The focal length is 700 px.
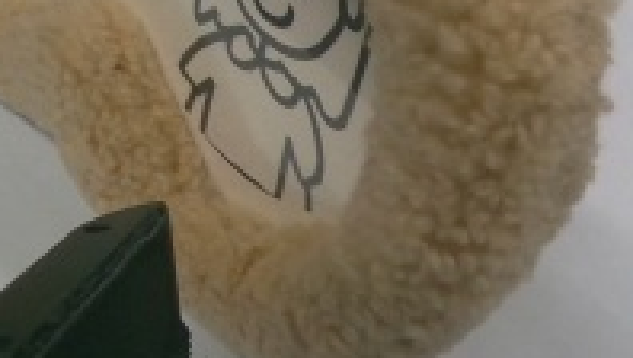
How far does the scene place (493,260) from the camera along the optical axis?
9.5cm

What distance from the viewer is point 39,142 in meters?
0.194

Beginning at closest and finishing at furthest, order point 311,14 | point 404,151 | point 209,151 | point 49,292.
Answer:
point 49,292 < point 404,151 < point 311,14 < point 209,151

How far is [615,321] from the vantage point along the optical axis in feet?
0.561

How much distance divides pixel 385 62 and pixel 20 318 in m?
0.053

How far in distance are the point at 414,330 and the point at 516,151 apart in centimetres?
3.4

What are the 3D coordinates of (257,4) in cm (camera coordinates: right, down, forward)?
(-1.1, -3.3, 13.5)

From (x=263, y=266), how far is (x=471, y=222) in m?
0.052

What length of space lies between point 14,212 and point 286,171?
0.257ft

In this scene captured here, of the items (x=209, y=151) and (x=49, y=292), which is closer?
(x=49, y=292)

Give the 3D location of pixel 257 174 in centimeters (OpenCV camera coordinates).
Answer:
(-1.2, -0.1, 14.9)

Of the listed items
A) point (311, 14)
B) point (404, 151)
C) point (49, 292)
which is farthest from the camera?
point (311, 14)

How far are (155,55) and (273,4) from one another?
0.128ft

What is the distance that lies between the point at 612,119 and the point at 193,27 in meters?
0.138

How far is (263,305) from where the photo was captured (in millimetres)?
131

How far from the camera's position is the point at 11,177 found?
18.6 cm

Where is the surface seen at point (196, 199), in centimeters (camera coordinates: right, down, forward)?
(-2.5, 0.5, 15.4)

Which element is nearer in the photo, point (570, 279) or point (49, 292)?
point (49, 292)

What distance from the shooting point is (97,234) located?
0.088 metres

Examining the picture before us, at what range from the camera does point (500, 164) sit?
0.089m

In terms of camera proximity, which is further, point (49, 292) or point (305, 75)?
point (305, 75)

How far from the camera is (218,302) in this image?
142mm

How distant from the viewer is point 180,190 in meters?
0.155
